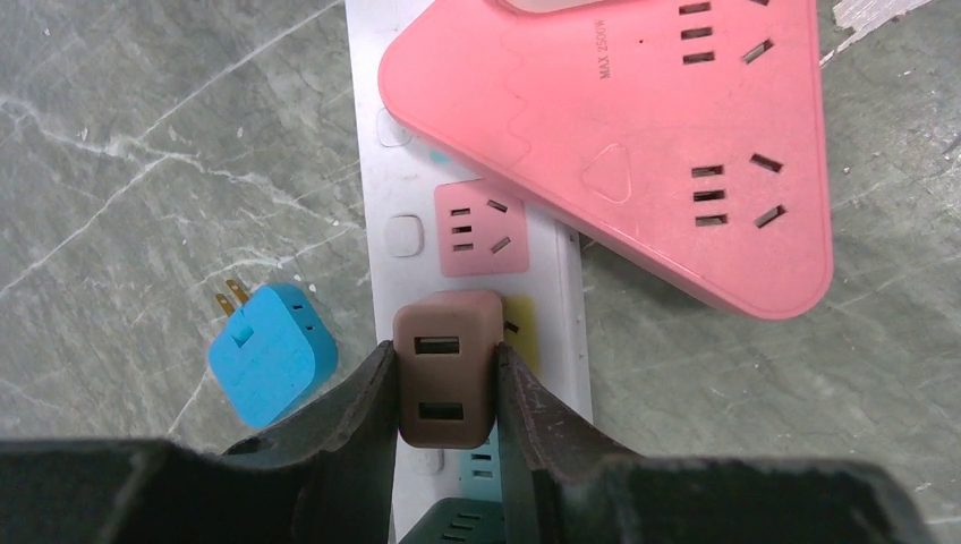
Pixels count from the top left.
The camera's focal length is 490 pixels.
**Question:** In gripper-forward terms, how far away is the blue folding plug from the tips? Answer in m. A rough figure will do. Just the number.
**Answer:** 0.04

**Question:** Operator question: is the blue folding plug on the right of the gripper? Answer yes or no.
**Answer:** no

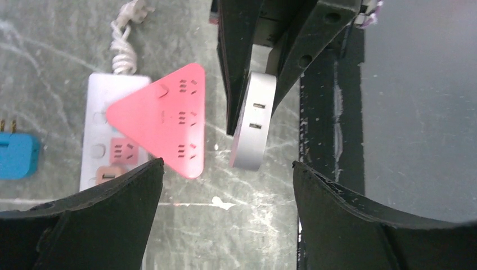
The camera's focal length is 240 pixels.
**Question:** In gripper-forward terms, how far away is the blue plug from the tips? Answer in m. A rough figure will do. Just the number.
**Answer:** 0.10

**Question:** Operator question: is the blue plug on the right of the gripper? Answer yes or no.
**Answer:** no

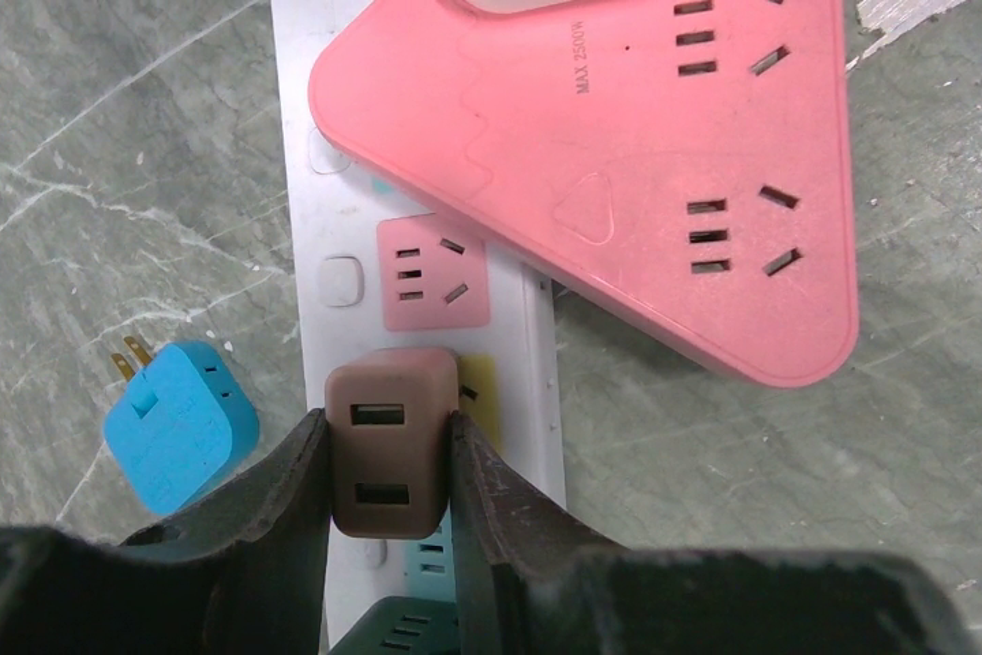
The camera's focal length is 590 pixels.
**Question:** In gripper-forward terms, how far away is the blue folding plug at pixel (x=182, y=429) from the tips? Answer in m. A rough figure will do. Just the number.
**Answer:** 0.04

**Question:** Operator question: is the blue folding plug at pixel (x=182, y=429) on the right of the gripper? Answer yes or no.
**Answer:** no

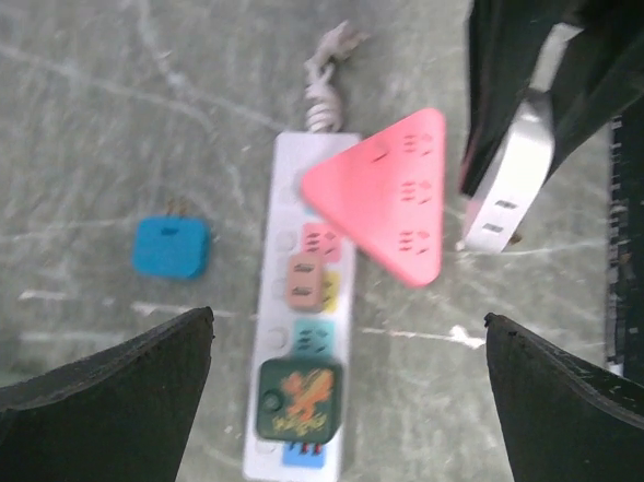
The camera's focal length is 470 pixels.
**Question:** In gripper-forward terms, how far away is the blue plug at pixel (x=173, y=237) from the tips? Answer in m. A rough figure will do. Just the number.
**Answer:** 0.21

**Question:** Operator question: is the dark green cube on the right of the gripper? Answer yes or no.
**Answer:** no

